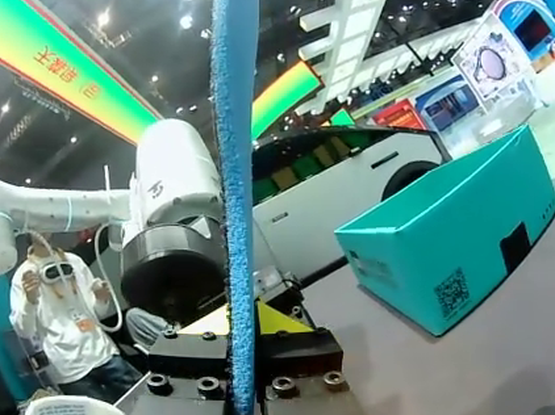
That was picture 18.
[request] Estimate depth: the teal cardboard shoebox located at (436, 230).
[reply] 0.26 m.
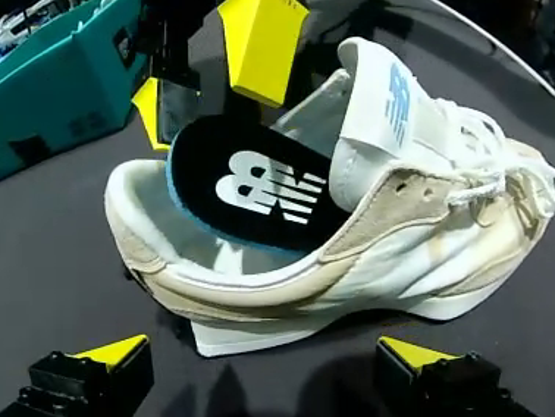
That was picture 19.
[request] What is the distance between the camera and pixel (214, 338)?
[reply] 0.17 m.
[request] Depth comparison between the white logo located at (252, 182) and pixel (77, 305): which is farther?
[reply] Pixel (77, 305).
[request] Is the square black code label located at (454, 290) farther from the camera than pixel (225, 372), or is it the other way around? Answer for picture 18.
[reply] The square black code label located at (454, 290).
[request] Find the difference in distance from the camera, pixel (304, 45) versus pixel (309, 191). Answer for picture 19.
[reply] 0.28 m.
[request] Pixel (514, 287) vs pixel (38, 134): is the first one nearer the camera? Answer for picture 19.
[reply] Yes.
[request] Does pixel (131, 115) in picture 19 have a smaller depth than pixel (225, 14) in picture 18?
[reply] No.
